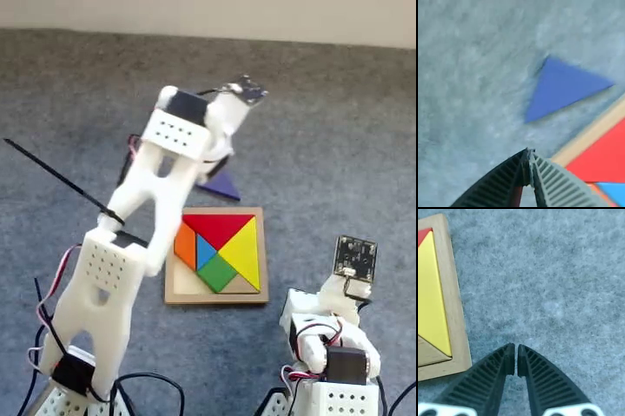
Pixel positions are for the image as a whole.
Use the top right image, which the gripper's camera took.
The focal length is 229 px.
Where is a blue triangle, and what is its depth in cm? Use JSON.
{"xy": [560, 86], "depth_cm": 15.6}
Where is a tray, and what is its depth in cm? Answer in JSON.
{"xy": [619, 108], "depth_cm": 15.0}
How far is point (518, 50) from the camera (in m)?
0.15
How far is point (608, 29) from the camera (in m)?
0.14
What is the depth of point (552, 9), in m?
0.14
